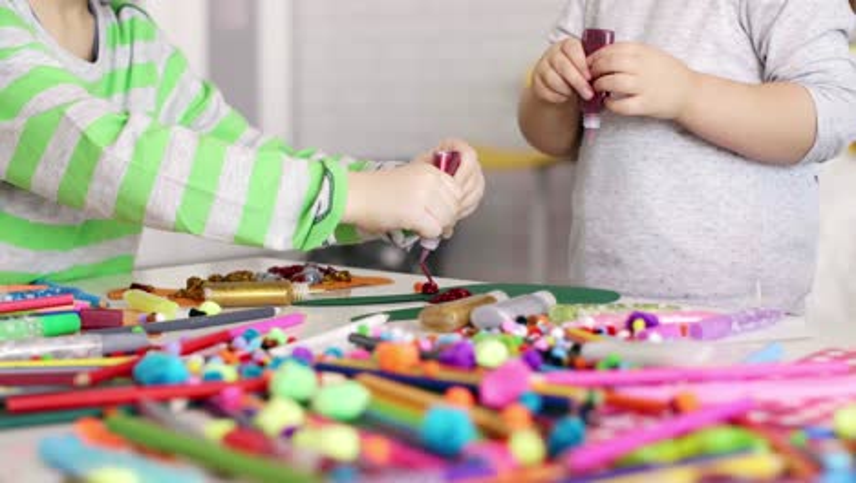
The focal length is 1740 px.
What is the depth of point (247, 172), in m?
1.38
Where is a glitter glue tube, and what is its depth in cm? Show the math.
Location: (256, 293)
Opposite edges: (205, 295), (310, 293)
Size in the image = √((310 - 205)² + (295 - 293)²) = 105 px
True size ≈ 8.5 cm
Distance from the camera = focal length × true size / size in the image = 1740 × 8.5 / 105 = 140.9 cm
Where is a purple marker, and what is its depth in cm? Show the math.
Location: (734, 324)
Opposite edges: (690, 333), (783, 313)
Size in the image = √((783 - 690)² + (333 - 313)²) = 95 px
True size ≈ 7.0 cm
Distance from the camera = focal length × true size / size in the image = 1740 × 7.0 / 95 = 128.2 cm
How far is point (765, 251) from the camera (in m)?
1.75
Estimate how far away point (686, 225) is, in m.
1.75
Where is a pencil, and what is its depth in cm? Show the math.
Location: (123, 396)
Opposite edges: (6, 405), (266, 383)
Size in the image = √((266 - 6)² + (405 - 383)²) = 261 px
True size ≈ 15.6 cm
Distance from the camera = focal length × true size / size in the image = 1740 × 15.6 / 261 = 104.0 cm
